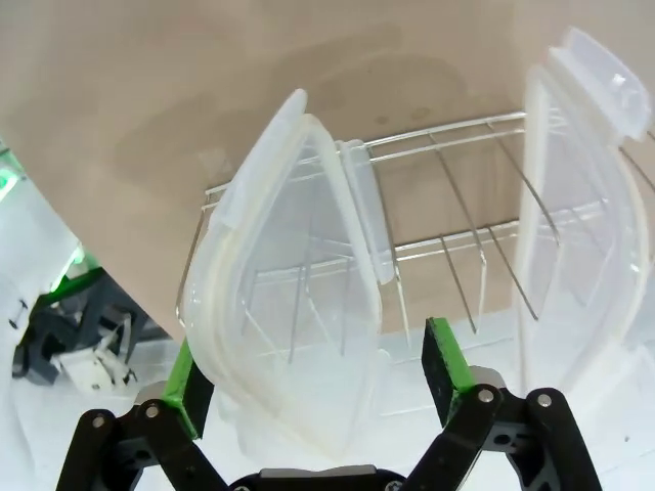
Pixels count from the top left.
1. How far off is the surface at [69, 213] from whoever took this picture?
253 millimetres
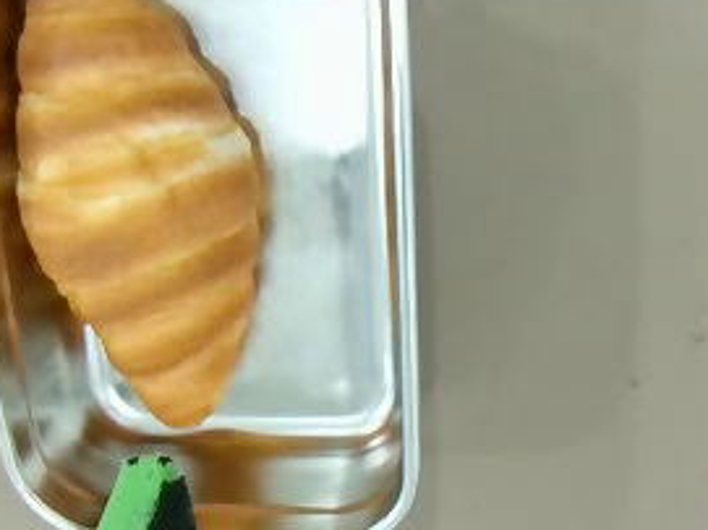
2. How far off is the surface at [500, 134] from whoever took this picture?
283 millimetres
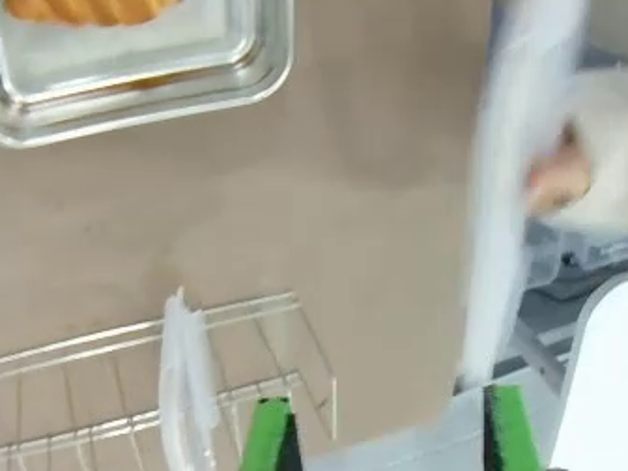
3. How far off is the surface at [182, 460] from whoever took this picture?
380 millimetres
